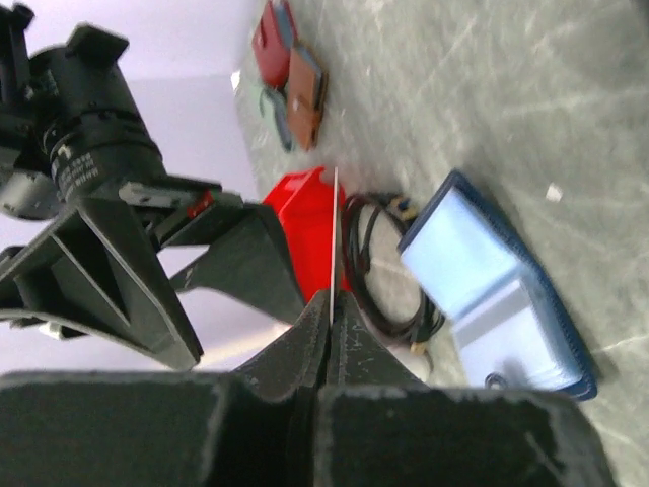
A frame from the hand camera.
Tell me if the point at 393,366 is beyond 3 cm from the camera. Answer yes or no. Yes.
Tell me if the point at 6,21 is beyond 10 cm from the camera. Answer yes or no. Yes.
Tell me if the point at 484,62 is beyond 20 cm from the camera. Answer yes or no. Yes.
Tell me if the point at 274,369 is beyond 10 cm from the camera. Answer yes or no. No.
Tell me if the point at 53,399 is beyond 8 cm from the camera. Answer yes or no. No.
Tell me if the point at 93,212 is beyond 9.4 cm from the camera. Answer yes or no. Yes.
